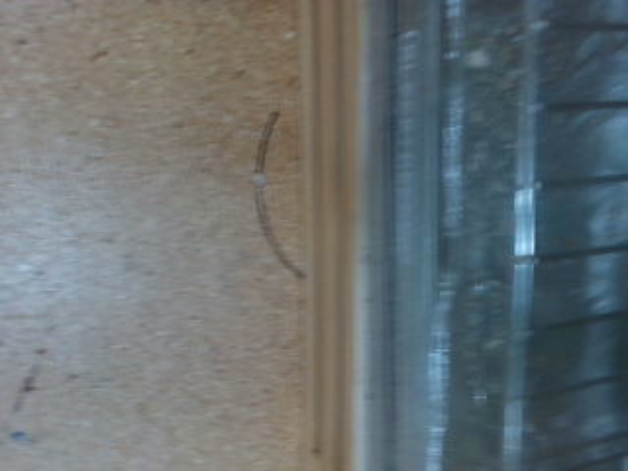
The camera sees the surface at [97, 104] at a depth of 0.231 m.
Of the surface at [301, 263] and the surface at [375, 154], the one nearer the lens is the surface at [375, 154].
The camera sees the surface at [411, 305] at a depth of 0.199 m.
